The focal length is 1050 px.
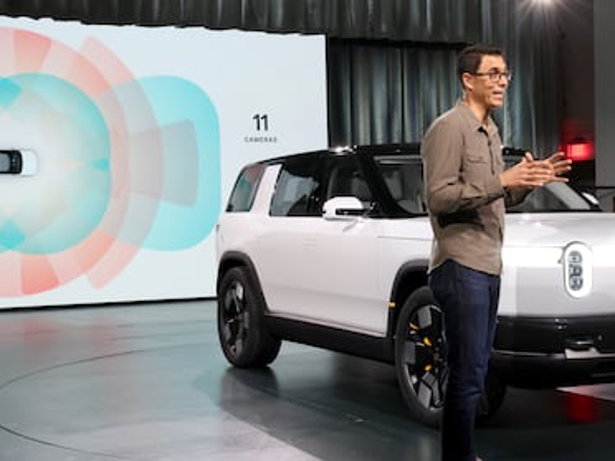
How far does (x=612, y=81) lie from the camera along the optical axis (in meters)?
14.5

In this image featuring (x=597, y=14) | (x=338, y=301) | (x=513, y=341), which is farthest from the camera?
(x=597, y=14)

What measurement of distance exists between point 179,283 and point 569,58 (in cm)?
925

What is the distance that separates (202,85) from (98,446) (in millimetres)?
7996

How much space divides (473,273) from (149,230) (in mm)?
8839

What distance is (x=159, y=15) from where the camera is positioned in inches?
498

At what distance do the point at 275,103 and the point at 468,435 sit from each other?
31.0 ft

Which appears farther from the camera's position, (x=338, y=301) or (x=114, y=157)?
(x=114, y=157)

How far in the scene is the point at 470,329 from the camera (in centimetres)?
358

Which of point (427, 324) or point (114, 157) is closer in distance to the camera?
point (427, 324)

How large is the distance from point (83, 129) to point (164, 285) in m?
1.99

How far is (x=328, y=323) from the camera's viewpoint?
5882 millimetres

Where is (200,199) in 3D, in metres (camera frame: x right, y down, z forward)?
(-1.24, -0.37, 12.35)

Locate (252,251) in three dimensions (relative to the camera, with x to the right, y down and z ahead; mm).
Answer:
(-352, 137, 6731)

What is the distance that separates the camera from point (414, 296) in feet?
16.4

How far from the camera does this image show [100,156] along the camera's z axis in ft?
38.9

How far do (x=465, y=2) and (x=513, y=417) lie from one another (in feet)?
32.8

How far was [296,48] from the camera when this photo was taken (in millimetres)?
13003

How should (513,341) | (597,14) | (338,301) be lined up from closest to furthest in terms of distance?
(513,341), (338,301), (597,14)

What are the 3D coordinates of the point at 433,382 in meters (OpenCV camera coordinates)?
(0.59, 0.71, 4.93)

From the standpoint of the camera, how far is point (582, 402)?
18.6 feet

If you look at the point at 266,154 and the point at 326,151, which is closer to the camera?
the point at 326,151

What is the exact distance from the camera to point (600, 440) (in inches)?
186
